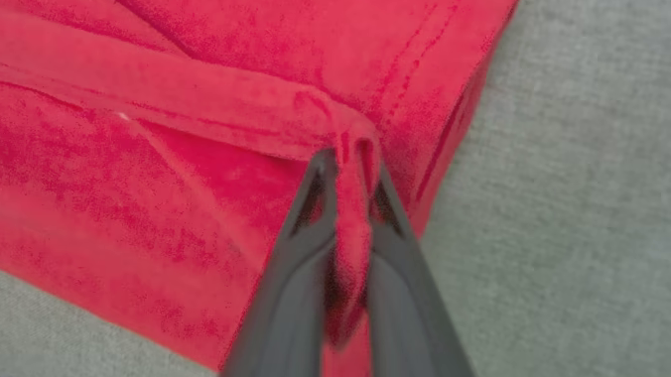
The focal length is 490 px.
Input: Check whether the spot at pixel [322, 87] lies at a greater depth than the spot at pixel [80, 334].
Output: nope
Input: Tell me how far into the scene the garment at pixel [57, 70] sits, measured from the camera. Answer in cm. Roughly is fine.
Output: about 14 cm
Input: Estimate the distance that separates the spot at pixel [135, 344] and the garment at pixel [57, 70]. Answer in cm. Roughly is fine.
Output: about 9 cm
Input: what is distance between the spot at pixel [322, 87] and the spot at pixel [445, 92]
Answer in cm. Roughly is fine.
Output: about 3 cm
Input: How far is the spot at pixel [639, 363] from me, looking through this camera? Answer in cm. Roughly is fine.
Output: about 13 cm
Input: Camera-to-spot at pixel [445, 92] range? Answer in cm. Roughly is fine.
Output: about 12 cm
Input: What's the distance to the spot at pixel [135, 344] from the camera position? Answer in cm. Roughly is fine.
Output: about 16 cm
